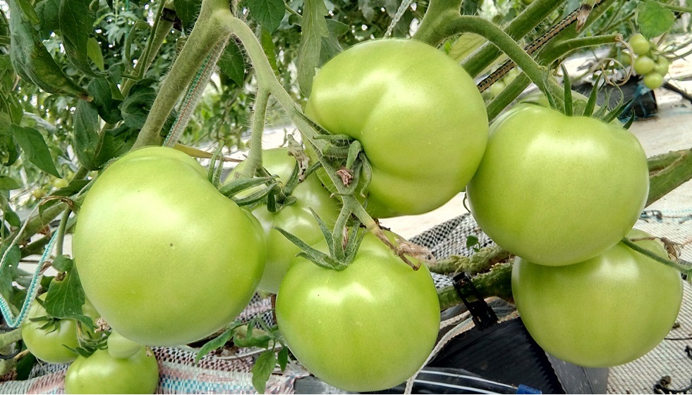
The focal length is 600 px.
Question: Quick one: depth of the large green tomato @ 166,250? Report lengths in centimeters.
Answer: 23.7cm

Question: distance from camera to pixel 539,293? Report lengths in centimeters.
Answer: 31.6cm

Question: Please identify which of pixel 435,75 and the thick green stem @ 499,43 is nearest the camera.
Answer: pixel 435,75

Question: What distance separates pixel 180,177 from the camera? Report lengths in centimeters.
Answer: 24.9cm

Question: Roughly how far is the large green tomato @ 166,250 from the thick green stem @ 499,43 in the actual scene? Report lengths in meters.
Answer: 0.175m

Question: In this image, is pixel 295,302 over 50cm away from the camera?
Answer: no

